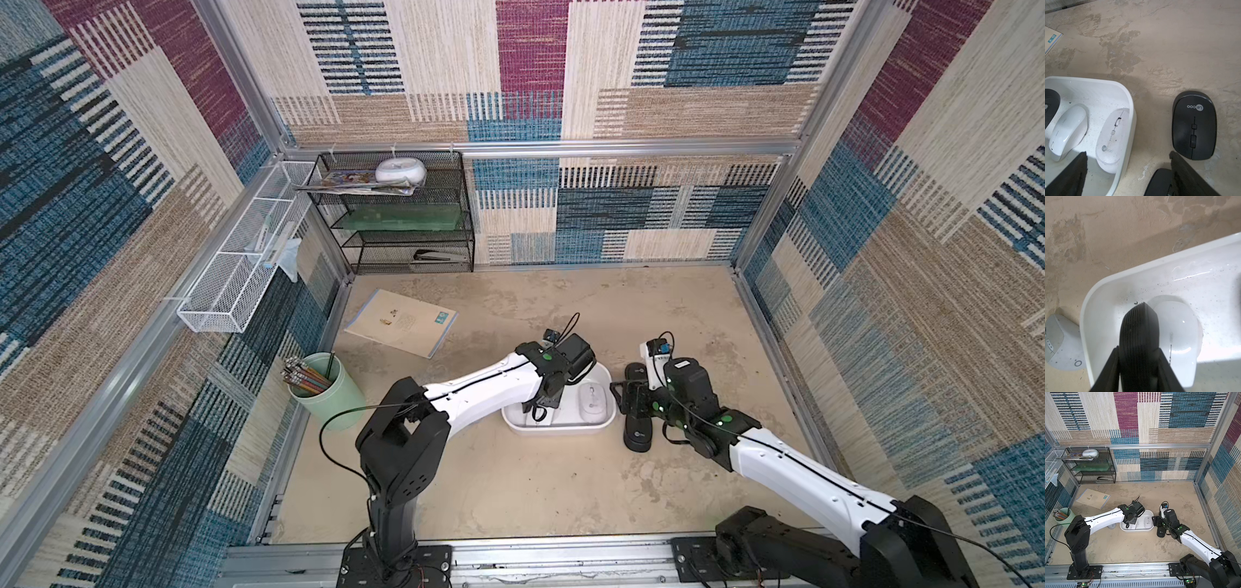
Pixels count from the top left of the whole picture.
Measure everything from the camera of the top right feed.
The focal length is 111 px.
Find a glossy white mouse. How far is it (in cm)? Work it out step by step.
Location: (1070, 132)
Opposite edges: (1055, 125), (1079, 142)
Span in the image = √((1079 − 1055)² + (142 − 125)²) = 29 px
Real span ≈ 6.2 cm
Depth = focal length × real span / span in the image = 111 × 6.2 / 29 = 23.7 cm
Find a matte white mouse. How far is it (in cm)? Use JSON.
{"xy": [1114, 138], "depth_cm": 18.7}
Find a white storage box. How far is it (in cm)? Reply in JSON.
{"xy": [1131, 104], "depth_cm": 16.0}
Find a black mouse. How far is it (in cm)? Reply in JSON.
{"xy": [1051, 100], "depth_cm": 20.3}
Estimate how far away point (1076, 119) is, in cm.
23.5
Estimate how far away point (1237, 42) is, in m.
0.210
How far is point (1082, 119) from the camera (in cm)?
23.7
